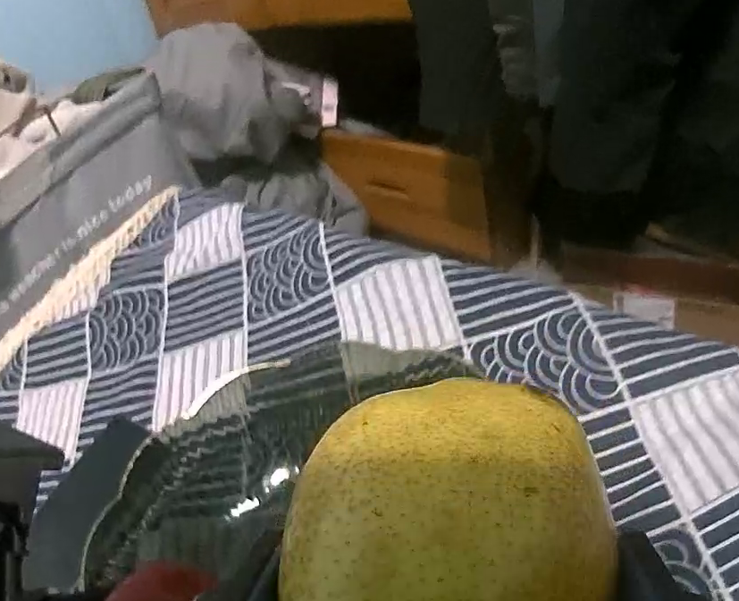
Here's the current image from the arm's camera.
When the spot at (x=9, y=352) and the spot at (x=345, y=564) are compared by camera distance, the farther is the spot at (x=9, y=352).
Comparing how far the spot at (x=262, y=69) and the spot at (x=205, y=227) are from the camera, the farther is the spot at (x=262, y=69).
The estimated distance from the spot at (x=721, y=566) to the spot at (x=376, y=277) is 26.7 cm.
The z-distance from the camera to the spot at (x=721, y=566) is 17.3 cm.
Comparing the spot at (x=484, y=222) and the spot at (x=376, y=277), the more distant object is the spot at (x=484, y=222).
